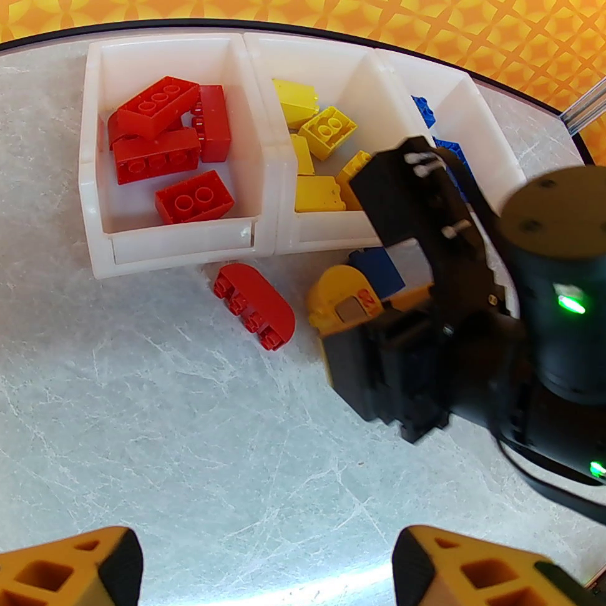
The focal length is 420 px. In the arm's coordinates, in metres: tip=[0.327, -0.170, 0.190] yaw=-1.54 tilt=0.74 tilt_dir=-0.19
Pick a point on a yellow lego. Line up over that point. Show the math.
Yellow lego: at (329, 127)
Going straight down, the gripper lands at: (181, 470)
Gap right in the picture: about 0.111 m
Gap up in the picture: about 0.275 m
Picture right, in the arm's axes = (cos(yaw), sin(yaw)) = (cos(-1.54), sin(-1.54)) = (0.031, -1.000)
Picture up, in the arm's axes = (-sin(yaw), cos(yaw)) = (1.000, 0.031)
Move = gap right * picture right + gap up * picture up = 0.111 * (0.031, -1.000) + 0.275 * (1.000, 0.031) = (0.278, -0.102) m
New position = tip + move = (0.327, -0.170) + (0.278, -0.102) = (0.605, -0.272) m
Length of the move = sqrt(0.278^2 + (-0.102)^2) = 0.296 m
Already lined up (within 0.02 m)? 0.296 >= 0.02, so no
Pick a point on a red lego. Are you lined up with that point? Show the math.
Red lego: at (249, 296)
Going straight down, the gripper lands at: (181, 470)
Gap right in the picture: about 0.038 m
Gap up in the picture: about 0.111 m
Picture right, in the arm's axes = (cos(yaw), sin(yaw)) = (cos(-1.54), sin(-1.54)) = (0.031, -1.000)
Picture up, in the arm's axes = (-sin(yaw), cos(yaw)) = (1.000, 0.031)
Move = gap right * picture right + gap up * picture up = 0.038 * (0.031, -1.000) + 0.111 * (1.000, 0.031) = (0.112, -0.035) m
New position = tip + move = (0.327, -0.170) + (0.112, -0.035) = (0.439, -0.205) m
Length of the move = sqrt(0.112^2 + (-0.035)^2) = 0.117 m
Lined up (within 0.02 m)? 0.117 >= 0.02, so no
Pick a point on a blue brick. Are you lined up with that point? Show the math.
Blue brick: at (374, 263)
Going straight down, the gripper lands at: (181, 470)
Gap right in the picture: about 0.140 m
Gap up in the picture: about 0.151 m
Picture right, in the arm's axes = (cos(yaw), sin(yaw)) = (cos(-1.54), sin(-1.54)) = (0.031, -1.000)
Picture up, in the arm's axes = (-sin(yaw), cos(yaw)) = (1.000, 0.031)
Move = gap right * picture right + gap up * picture up = 0.140 * (0.031, -1.000) + 0.151 * (1.000, 0.031) = (0.155, -0.135) m
New position = tip + move = (0.327, -0.170) + (0.155, -0.135) = (0.482, -0.305) m
Length of the move = sqrt(0.155^2 + (-0.135)^2) = 0.206 m
Lined up (within 0.02 m)? 0.206 >= 0.02, so no
